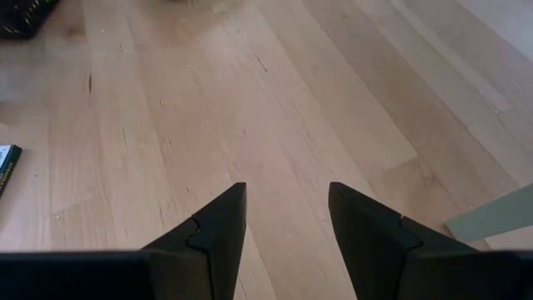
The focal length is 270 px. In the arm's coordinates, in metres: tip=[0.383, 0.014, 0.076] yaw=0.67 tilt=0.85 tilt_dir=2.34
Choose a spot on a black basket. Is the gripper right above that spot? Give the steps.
Black basket: at (25, 15)
Spot straight below the gripper: (295, 235)
Error right in the picture ~ -0.284 m
Error up in the picture ~ 0.230 m
Picture right, in the arm's axes = (cos(yaw), sin(yaw)) = (cos(0.67), sin(0.67)) = (0.784, 0.621)
Picture up, in the arm's axes = (-sin(yaw), cos(yaw)) = (-0.621, 0.784)
Move = error right * picture right + error up * picture up = -0.284 * (0.784, 0.621) + 0.230 * (-0.621, 0.784) = (-0.365, 0.004) m
Goal = tip + move = (0.383, 0.014) + (-0.365, 0.004) = (0.018, 0.018) m
Distance to move = sqrt((-0.365)**2 + 0.004**2) = 0.365 m
Lined up (within 0.02 m)? 0.365 >= 0.02, so no
